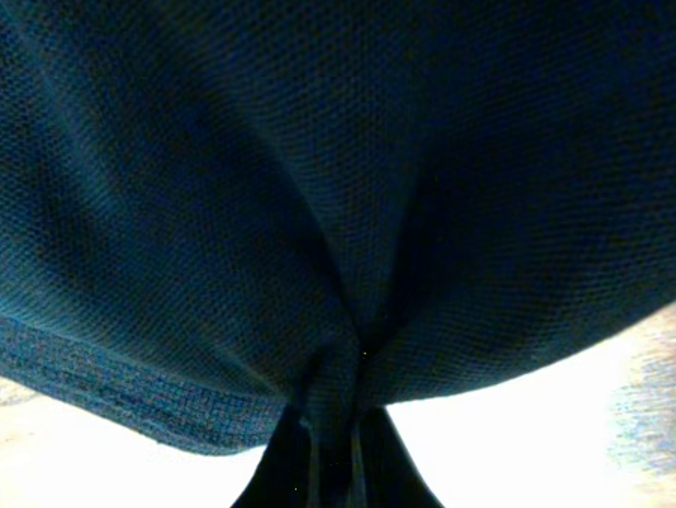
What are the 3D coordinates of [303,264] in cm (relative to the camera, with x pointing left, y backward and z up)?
(0.6, -8.3, -0.2)

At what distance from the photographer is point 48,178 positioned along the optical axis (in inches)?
3.17

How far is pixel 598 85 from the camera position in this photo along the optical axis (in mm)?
66

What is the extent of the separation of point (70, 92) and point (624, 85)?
79 mm

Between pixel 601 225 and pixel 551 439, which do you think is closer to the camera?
pixel 601 225

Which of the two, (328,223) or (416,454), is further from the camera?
(416,454)

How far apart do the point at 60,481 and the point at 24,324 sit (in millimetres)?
50

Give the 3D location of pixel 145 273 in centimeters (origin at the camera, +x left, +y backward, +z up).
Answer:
(3.3, -8.4, -0.3)

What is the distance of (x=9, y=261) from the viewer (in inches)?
3.28

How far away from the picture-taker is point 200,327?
3.41 inches

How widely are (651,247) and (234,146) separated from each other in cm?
6.4

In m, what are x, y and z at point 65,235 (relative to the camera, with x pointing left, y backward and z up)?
(0.047, -0.083, 0.003)

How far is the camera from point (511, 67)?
6.7cm

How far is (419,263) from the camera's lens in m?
0.08

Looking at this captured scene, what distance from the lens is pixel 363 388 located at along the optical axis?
8.8 centimetres

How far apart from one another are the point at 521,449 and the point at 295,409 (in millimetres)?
49

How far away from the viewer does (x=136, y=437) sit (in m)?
0.11

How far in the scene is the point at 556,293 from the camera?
7.7 cm

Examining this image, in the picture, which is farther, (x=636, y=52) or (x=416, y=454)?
(x=416, y=454)

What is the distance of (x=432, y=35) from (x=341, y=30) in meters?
0.01
